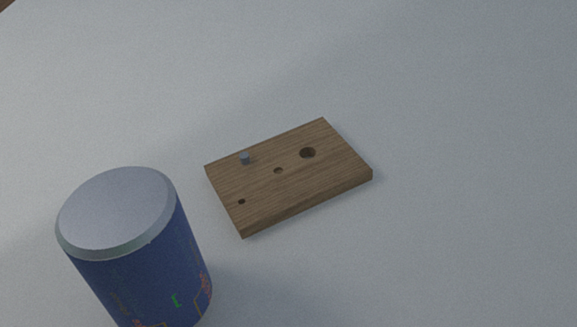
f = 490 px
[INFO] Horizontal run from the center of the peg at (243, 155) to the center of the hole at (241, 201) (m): 0.05 metres
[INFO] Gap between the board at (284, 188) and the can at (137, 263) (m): 0.04 metres
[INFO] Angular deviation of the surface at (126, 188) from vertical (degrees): 90 deg
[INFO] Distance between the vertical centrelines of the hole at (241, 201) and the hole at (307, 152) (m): 0.08 metres
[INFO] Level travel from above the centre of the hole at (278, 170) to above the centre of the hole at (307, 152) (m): 0.03 metres
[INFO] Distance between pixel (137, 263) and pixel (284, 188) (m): 0.17 metres
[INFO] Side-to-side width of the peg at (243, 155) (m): 0.01 metres
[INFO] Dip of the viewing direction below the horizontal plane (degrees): 44 deg
